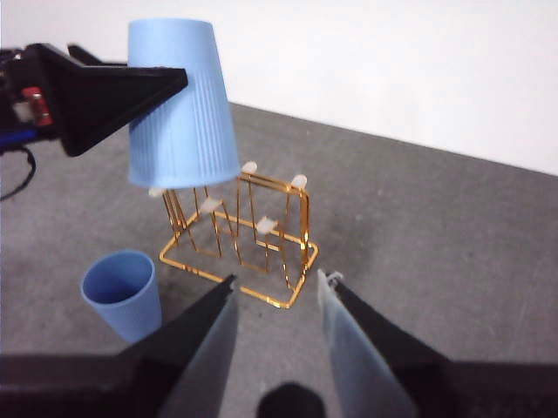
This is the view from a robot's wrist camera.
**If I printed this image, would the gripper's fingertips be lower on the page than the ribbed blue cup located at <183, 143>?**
yes

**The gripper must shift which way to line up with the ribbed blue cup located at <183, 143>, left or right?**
left

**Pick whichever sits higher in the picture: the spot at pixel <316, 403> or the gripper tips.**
the gripper tips

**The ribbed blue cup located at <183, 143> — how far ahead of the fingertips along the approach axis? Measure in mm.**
170mm

